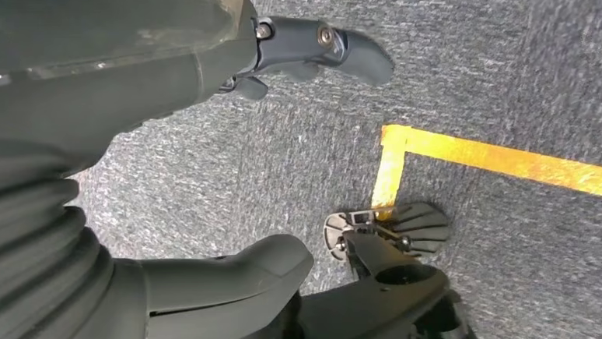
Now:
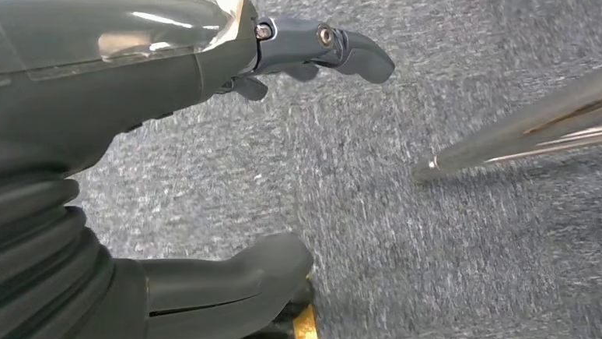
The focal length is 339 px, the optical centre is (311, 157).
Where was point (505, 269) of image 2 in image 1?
out of view
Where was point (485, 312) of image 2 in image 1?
out of view
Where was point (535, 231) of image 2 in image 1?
out of view
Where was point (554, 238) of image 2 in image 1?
out of view
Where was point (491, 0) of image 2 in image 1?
out of view
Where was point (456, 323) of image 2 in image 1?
out of view
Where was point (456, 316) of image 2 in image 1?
out of view
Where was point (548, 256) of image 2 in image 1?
out of view
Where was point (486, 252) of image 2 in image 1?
out of view
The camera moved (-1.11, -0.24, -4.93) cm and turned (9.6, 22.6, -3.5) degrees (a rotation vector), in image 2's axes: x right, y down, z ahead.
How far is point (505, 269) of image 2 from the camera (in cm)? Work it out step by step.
In image 1: out of view, so can't triangulate
Depth by eye: about 41.7 cm
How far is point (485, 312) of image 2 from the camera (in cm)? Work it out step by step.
In image 1: out of view, so can't triangulate
Depth by eye: about 40.8 cm
